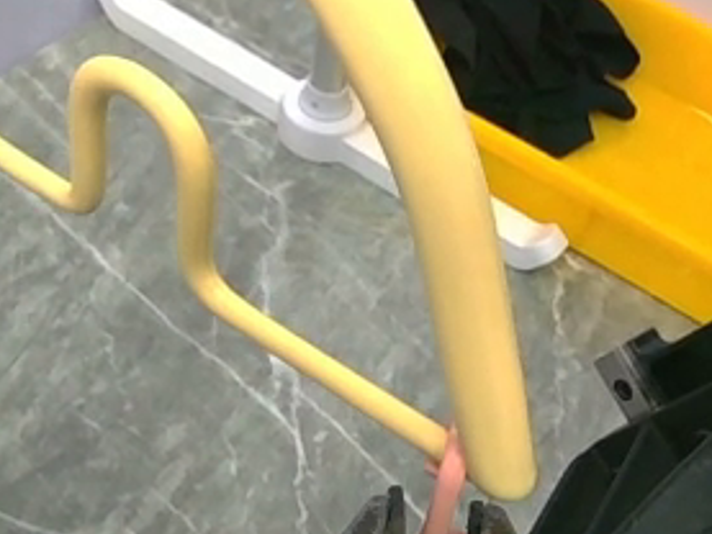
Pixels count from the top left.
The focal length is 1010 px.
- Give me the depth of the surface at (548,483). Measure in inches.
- 21.1 in
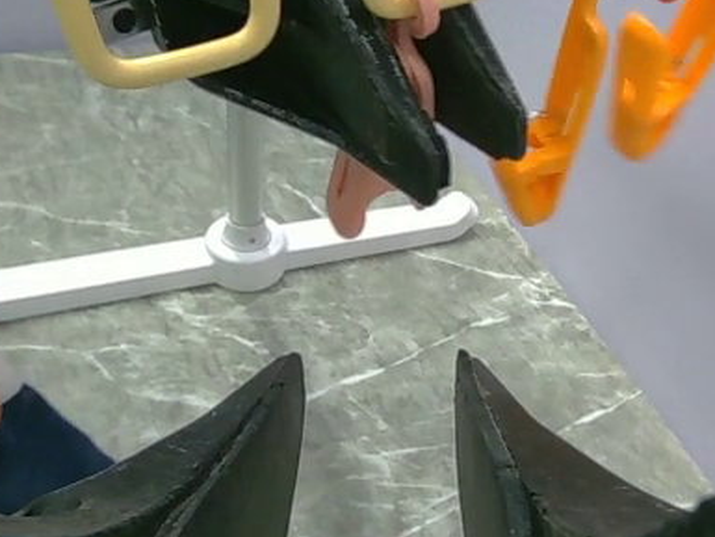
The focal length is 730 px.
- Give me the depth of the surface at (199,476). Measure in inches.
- 3.4 in
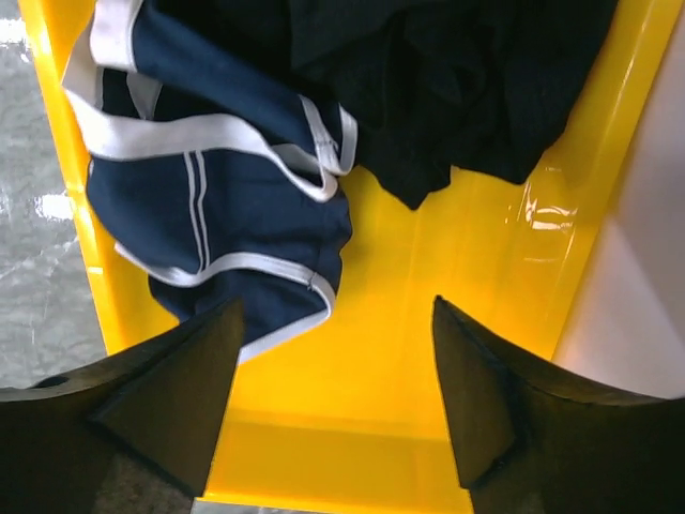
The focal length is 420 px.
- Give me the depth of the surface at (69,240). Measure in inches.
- 10.9 in
